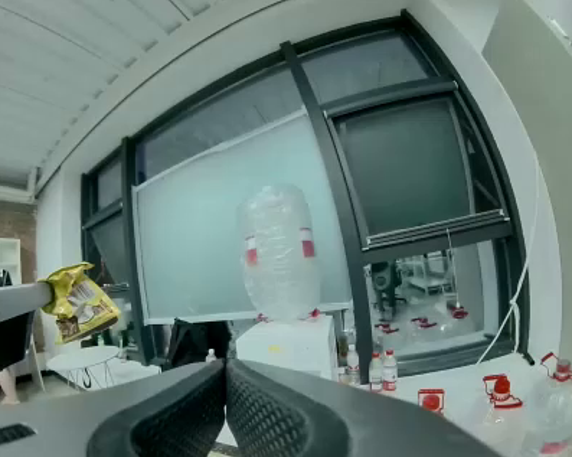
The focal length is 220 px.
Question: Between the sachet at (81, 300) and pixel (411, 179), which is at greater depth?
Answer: pixel (411, 179)

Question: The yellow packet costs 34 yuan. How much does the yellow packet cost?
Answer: 34 yuan

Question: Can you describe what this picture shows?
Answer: A wide-angle view past dark gripper fingers shows a white room with large dark-framed windows, a big clear plastic bottle on a white stand, smaller bottles with red caps or handles, and a yellow packet at the left.

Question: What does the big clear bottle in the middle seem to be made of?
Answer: Clear plastic

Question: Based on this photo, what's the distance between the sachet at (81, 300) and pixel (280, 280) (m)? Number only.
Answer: 0.58

